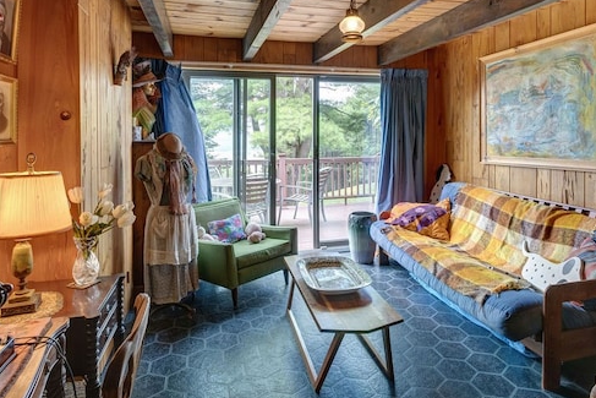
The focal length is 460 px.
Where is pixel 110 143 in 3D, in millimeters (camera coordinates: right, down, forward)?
(-1243, -364, 3194)

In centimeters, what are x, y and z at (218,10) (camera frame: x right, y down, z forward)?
(-62, -148, 375)

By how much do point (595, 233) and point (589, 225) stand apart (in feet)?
0.56

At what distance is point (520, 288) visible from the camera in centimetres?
266

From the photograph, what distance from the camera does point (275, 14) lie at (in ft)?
9.81

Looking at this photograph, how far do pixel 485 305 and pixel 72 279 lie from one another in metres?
2.23

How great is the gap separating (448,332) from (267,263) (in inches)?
63.2

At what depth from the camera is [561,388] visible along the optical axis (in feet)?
7.69

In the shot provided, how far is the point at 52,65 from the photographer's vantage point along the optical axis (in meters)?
2.35

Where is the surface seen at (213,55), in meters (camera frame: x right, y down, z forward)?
(-0.83, -1.42, 4.72)

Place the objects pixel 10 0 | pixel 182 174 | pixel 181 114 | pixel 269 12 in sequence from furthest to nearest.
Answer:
pixel 181 114 > pixel 182 174 > pixel 269 12 > pixel 10 0

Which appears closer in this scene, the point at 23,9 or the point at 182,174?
the point at 23,9

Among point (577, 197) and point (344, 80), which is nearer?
point (577, 197)

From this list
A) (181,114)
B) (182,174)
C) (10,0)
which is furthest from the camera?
(181,114)

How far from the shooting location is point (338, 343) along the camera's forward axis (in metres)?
2.36

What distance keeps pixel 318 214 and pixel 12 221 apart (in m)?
3.70

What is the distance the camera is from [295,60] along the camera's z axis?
492 cm

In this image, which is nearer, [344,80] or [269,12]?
[269,12]

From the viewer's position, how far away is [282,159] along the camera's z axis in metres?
5.41

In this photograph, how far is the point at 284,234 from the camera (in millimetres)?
4235

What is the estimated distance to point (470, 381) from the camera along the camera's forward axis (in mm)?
2471

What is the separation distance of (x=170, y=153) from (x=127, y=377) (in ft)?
8.35

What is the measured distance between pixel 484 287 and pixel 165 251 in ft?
7.48
